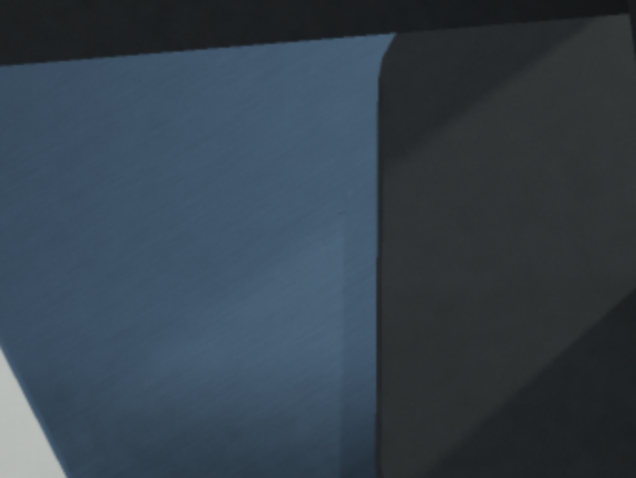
Prompt: How much distance separates the camera from the point at column 100, row 339, in metres? Just the number.
Response: 0.590

Prompt: How far does the point at column 432, row 44 lie from the point of view of this shot, in metres? Just the number.
Response: 0.596

Prompt: How far is the point at column 522, row 337 from me, looking through this camera, in metres? Just the number.
Response: 0.553

Prompt: What depth would a depth sensor at the camera report for the point at column 608, row 303, in metres? Just the number.
Response: 0.551

